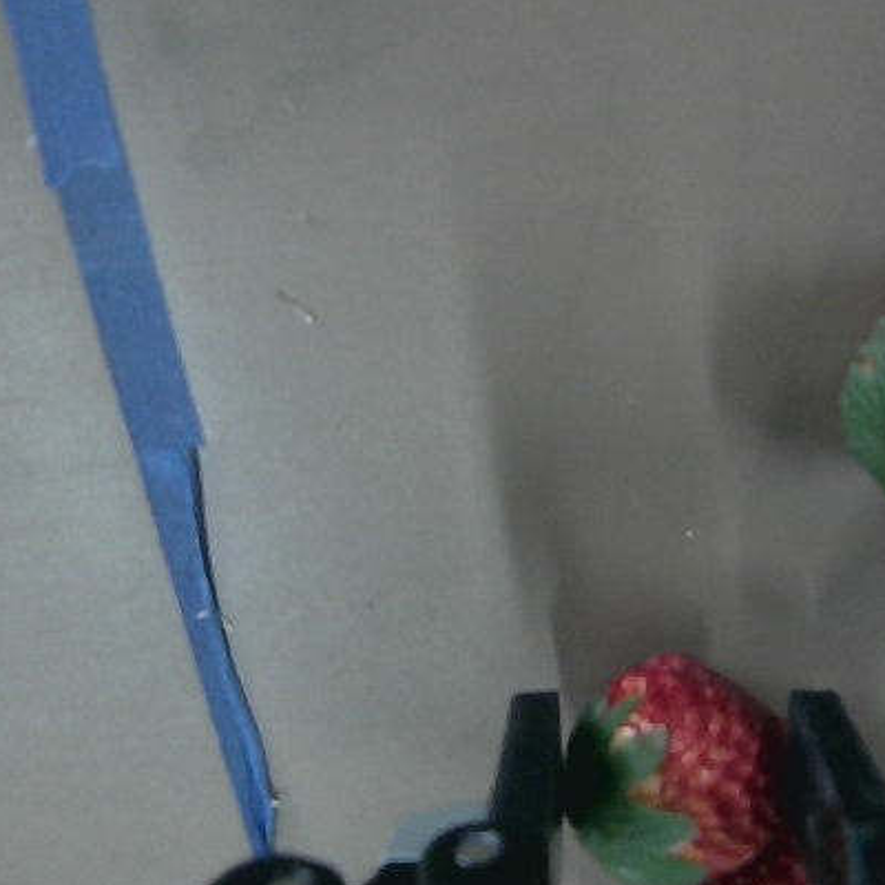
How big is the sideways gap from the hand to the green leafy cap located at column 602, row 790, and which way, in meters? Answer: left: 0.011
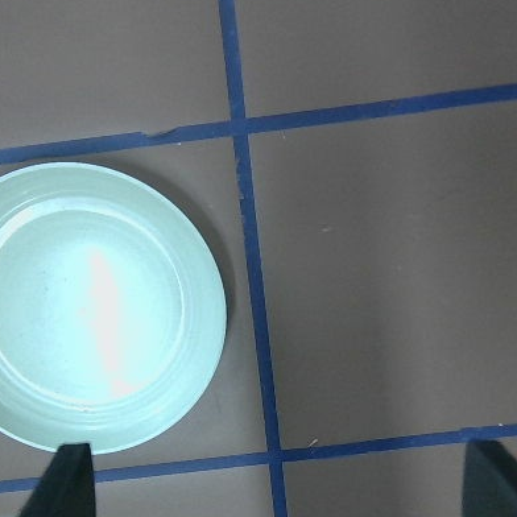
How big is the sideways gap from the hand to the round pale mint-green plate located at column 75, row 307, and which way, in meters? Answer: left: 0.126
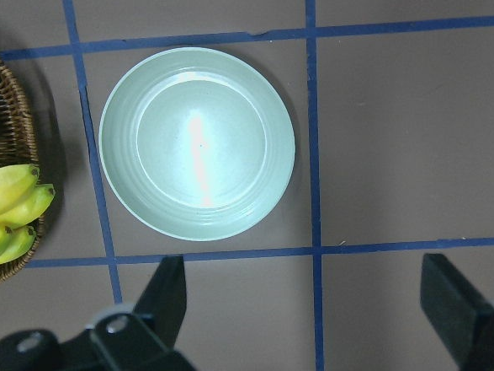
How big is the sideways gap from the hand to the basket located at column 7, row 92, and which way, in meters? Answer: left: 0.288
